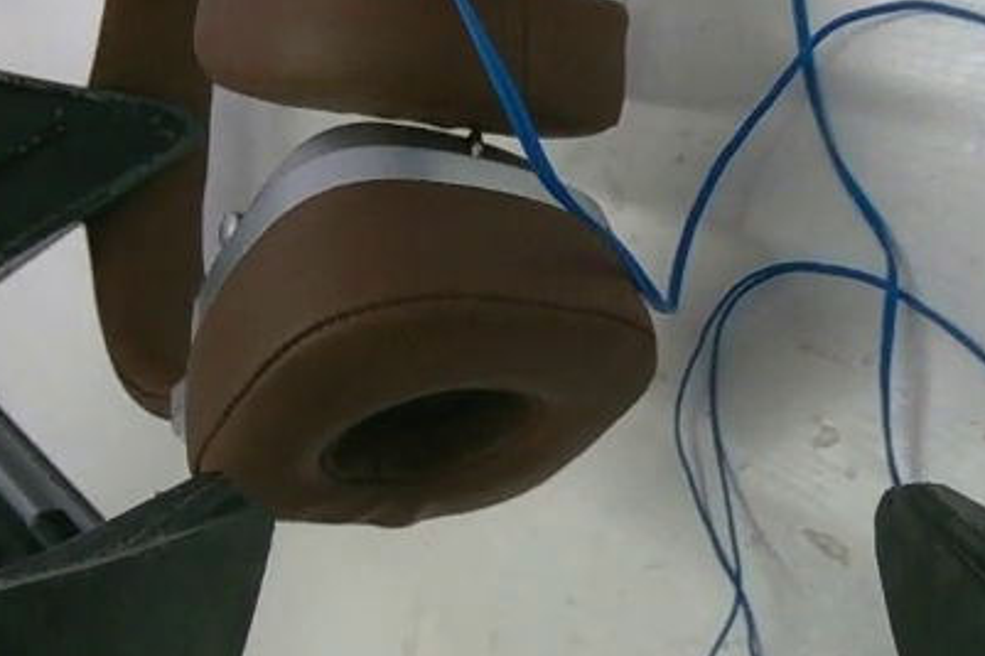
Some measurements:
Width across the brown ear cup @ (426, 332), please. Answer in cm. A rough figure will do.
=> The brown ear cup @ (426, 332) is approximately 7 centimetres in width.
How far is the brown ear cup @ (426, 332) from me, looking through this camera? Answer in cm. A rough figure will do.
=> The distance between the lens and the brown ear cup @ (426, 332) is 15 centimetres.
